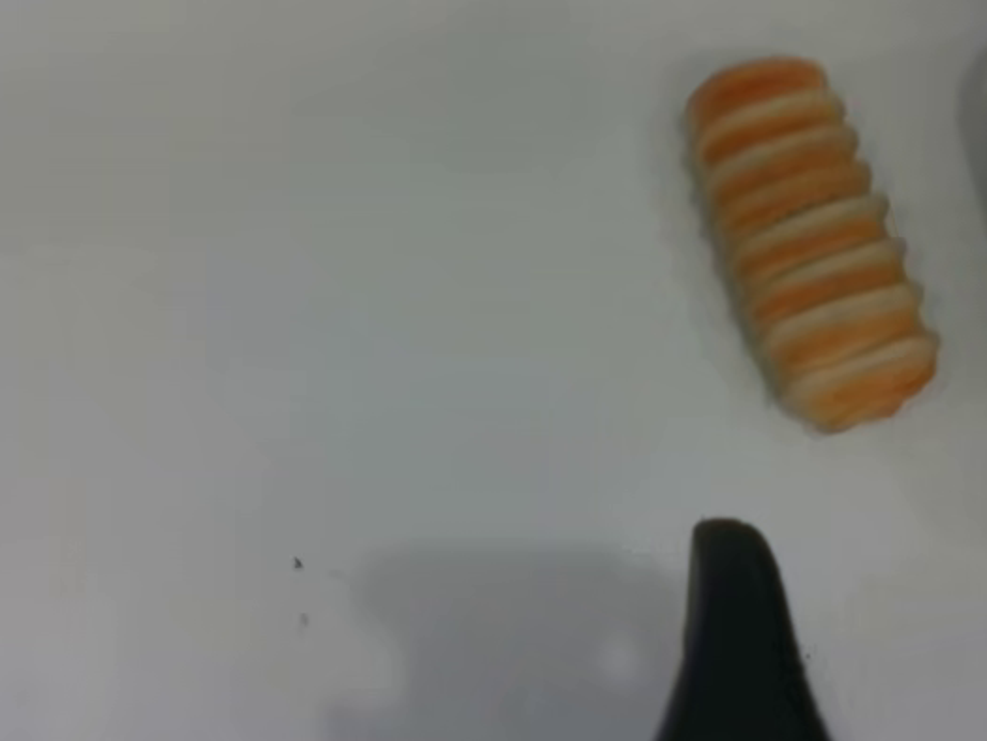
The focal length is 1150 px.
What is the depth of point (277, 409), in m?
0.46
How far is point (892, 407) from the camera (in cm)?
42.9
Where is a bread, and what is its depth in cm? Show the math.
Location: (811, 243)
Edge pixels: (741, 65), (870, 420)
Span in pixels = √((870 - 741)² + (420 - 65)²) = 378 px
True span ≈ 14.8 cm
Depth = focal length × true span / span in pixels = 1150 × 14.8 / 378 = 45.0 cm
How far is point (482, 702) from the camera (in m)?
0.43
